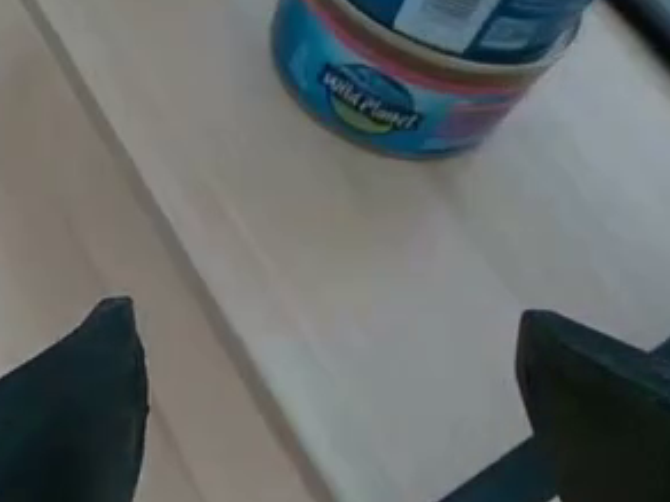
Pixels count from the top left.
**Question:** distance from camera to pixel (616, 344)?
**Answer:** 9.5 cm

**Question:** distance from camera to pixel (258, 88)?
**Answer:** 21.7 cm

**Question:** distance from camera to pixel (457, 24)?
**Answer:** 17.4 cm

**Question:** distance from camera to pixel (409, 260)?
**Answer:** 20.3 cm

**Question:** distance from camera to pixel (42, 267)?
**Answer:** 31.9 cm

